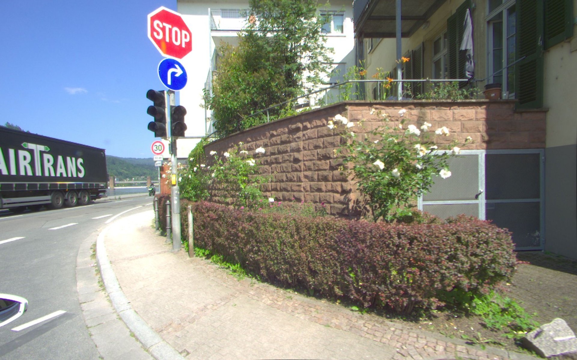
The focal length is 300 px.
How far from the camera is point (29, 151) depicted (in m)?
15.2

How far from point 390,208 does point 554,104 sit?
3.79 metres

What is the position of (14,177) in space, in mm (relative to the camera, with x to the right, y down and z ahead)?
(-13209, -359, 14226)

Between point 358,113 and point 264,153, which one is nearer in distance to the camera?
point 358,113

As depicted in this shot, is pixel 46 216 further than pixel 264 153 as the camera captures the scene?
Yes

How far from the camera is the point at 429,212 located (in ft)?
15.4

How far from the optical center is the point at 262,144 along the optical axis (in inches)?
253

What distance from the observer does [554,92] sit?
15.4 ft

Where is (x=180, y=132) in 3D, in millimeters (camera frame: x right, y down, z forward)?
(-2027, -956, 5528)

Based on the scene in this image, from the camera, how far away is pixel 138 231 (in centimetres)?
798

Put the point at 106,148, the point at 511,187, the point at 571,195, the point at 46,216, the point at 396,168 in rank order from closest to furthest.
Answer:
the point at 396,168
the point at 571,195
the point at 511,187
the point at 46,216
the point at 106,148

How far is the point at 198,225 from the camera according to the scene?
5.43m

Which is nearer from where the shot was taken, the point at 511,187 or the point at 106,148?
the point at 511,187

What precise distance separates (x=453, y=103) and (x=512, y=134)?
1.10 m

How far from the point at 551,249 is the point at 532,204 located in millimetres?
747

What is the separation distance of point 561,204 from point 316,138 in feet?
13.1

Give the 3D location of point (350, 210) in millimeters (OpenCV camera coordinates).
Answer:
(981, 387, 4666)

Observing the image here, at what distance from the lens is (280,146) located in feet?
19.3

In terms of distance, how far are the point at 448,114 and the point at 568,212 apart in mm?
2296

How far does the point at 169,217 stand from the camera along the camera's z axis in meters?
6.42

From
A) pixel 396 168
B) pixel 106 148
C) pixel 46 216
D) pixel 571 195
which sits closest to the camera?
pixel 396 168

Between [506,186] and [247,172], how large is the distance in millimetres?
4895

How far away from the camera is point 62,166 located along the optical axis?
17.7 meters
